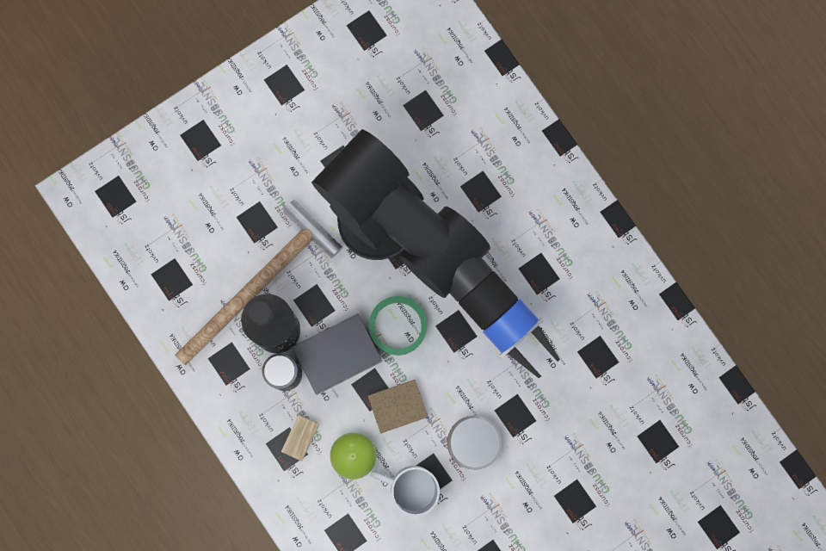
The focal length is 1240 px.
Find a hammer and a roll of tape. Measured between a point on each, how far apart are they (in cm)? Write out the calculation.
Hammer: pixel (263, 277), depth ~ 198.3 cm
Roll of tape: pixel (403, 301), depth ~ 198.6 cm
Offset in the image plane ~ 22.6 cm
Depth offset = 198.6 - 198.3 = 0.3 cm
Distance = sqrt(offset in the image plane**2 + depth offset**2) = sqrt(22.6**2 + 0.3**2) = 22.6 cm
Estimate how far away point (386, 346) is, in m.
1.976
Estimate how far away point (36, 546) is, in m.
2.856
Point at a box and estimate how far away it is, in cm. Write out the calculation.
Pixel: (336, 354)
Opposite edges: (303, 370), (370, 337)
Size in pixels = sqrt((370 - 303)**2 + (370 - 337)**2) = 75 px
Real size ~ 11.6 cm
Depth = focal length * real size / size in pixels = 1240 * 11.6 / 75 = 191.8 cm
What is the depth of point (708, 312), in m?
2.972
